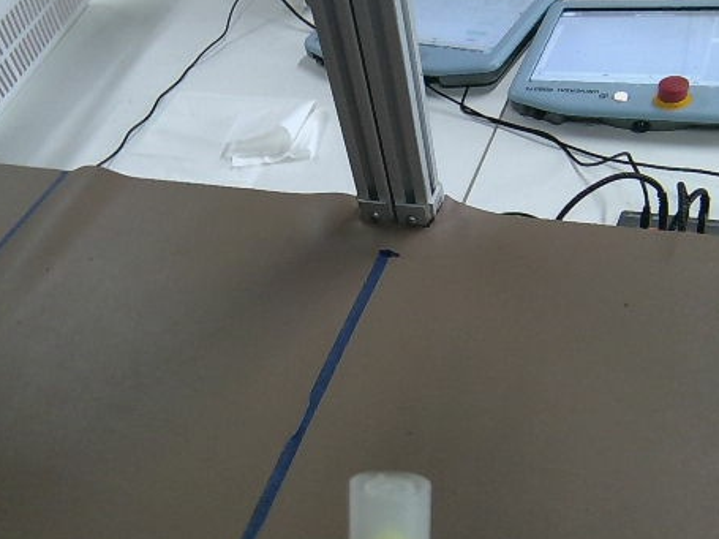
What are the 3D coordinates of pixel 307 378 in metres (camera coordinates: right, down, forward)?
(-0.038, 0.079, 0.526)

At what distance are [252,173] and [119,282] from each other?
290mm

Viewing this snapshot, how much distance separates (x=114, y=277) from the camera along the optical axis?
64.9 centimetres

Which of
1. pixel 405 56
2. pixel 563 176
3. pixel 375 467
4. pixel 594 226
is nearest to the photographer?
pixel 375 467

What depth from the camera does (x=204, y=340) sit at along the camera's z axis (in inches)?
22.54

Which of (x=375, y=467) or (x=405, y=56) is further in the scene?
(x=405, y=56)

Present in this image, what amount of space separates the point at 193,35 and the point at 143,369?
77.7 centimetres

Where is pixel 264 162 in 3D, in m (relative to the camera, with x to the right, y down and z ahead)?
(-0.117, -0.132, 0.899)

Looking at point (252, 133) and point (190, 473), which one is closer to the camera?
point (190, 473)

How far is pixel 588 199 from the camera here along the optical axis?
742mm

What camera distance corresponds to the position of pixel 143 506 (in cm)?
47.6

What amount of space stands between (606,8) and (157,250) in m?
0.633

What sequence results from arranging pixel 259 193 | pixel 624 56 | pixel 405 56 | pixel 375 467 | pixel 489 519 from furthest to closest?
pixel 624 56 → pixel 259 193 → pixel 405 56 → pixel 375 467 → pixel 489 519

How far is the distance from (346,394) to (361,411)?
0.018 meters

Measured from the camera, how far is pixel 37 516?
1.598ft

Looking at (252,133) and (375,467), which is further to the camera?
(252,133)

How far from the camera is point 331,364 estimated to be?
53.1 cm

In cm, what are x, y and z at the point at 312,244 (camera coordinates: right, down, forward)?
(-4.1, -2.2, 62.5)

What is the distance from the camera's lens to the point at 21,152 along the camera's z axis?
1.037 metres

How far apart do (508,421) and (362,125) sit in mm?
239

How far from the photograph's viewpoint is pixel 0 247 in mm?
718

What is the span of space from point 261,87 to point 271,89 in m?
0.017

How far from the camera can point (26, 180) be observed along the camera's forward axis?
0.795 m
